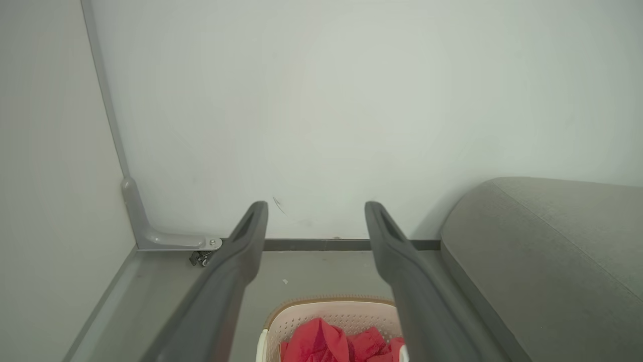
From this vantage point, how far off is the basket at (326,307)? Round it. Reply in plain English.

The camera sees the basket at (326,307) at a depth of 47 cm.

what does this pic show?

A gripper's two fingers above a pink basket of red cloth, on a grey floor in front of a white wall.

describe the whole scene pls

Two dark grey gripper fingers reach in from the bottom of the frame, over a light pink perforated basket with red fabric in it. Behind is a plain white wall with a grey strip along its base, and a rounded grey upholstered piece sits on the right. A grey cable cover or pipe runs down the wall on the left to near the floor.

How much more depth does the point at (181,188) have than the point at (519,279)? Round it. Reply in plain English.

The difference in camera distance, the point at (181,188) minus the point at (519,279), is 10 cm.

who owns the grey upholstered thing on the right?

Can't tell from a photo.

